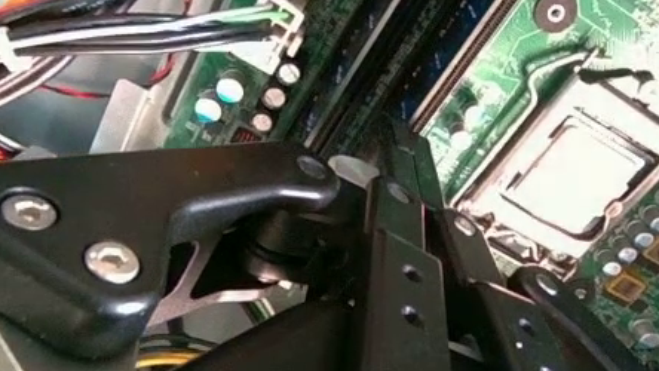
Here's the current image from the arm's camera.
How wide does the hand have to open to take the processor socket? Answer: 6.0 centimeters
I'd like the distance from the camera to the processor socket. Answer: 18.8 centimeters
